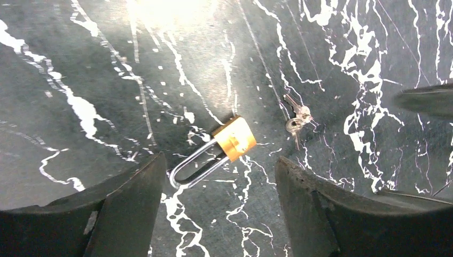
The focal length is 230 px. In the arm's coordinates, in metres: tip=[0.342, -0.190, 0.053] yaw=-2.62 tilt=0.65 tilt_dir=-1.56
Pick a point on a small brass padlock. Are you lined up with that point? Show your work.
Small brass padlock: at (233, 136)
Where the gripper would land if lowered straight down: (203, 139)
Error right in the picture ≈ 0.023 m
Error up in the picture ≈ 0.002 m
Picture right, in the arm's axes = (cos(yaw), sin(yaw)) = (cos(-2.62), sin(-2.62)) = (-0.867, -0.498)
Picture up, in the arm's axes = (-sin(yaw), cos(yaw)) = (0.498, -0.867)
Move = error right × picture right + error up × picture up = 0.023 × (-0.867, -0.498) + 0.002 × (0.498, -0.867) = (-0.019, -0.013) m
New position = tip + move = (0.342, -0.190) + (-0.019, -0.013) = (0.323, -0.203) m
Length of the move = √((-0.019)² + (-0.013)²) = 0.023 m
Lined up (within 0.02 m)? 0.023 ≥ 0.02, so no
